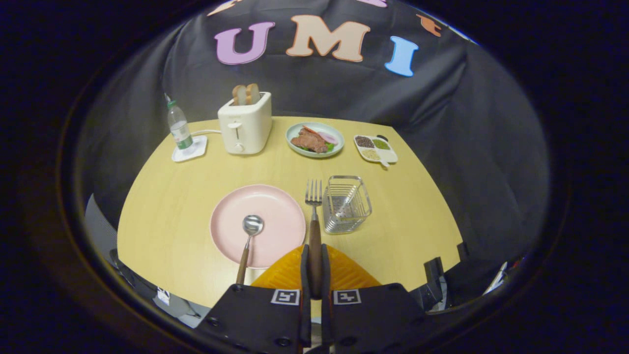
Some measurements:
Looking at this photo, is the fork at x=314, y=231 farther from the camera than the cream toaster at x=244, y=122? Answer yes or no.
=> No.
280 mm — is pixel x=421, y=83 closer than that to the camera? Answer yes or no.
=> No.
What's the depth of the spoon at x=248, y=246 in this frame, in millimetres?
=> 268 mm.
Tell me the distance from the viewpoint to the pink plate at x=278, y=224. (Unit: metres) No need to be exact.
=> 0.33 m.
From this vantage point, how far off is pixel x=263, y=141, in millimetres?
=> 461 mm.
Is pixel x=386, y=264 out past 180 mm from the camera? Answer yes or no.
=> Yes.
